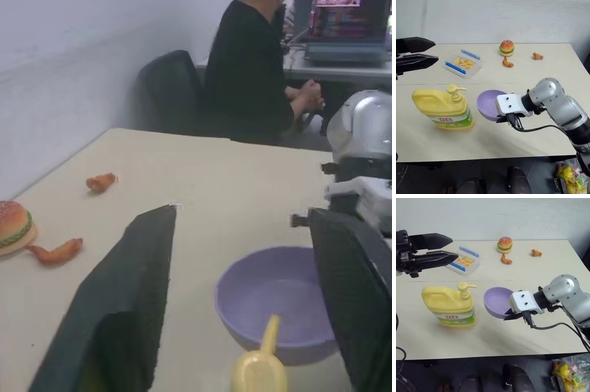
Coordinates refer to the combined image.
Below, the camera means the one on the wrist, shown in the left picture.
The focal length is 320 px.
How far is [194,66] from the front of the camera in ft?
3.74

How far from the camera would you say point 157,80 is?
1.00 metres

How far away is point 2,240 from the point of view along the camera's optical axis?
0.51 meters

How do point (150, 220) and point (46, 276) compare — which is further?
point (46, 276)

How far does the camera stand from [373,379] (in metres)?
0.06

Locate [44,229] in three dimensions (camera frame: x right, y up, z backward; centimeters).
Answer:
(-25.9, -5.8, -57.1)

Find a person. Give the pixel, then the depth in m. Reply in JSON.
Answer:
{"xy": [254, 65], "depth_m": 0.940}

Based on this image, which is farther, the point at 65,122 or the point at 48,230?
the point at 65,122

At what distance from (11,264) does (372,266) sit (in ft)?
1.83

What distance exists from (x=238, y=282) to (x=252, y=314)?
0.03 meters

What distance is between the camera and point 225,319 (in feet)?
0.85

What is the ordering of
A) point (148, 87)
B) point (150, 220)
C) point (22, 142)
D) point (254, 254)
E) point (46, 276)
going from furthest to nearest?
point (148, 87) > point (22, 142) > point (46, 276) > point (254, 254) > point (150, 220)

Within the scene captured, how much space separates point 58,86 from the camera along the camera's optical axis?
0.76 meters

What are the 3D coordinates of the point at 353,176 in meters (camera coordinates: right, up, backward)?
(0.140, 0.018, -0.276)

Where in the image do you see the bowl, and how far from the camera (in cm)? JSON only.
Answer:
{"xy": [282, 298], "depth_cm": 29.5}

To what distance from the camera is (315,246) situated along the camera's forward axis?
3.66 inches

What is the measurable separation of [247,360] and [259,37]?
0.93 metres

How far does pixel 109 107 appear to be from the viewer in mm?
890

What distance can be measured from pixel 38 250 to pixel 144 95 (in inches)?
24.35
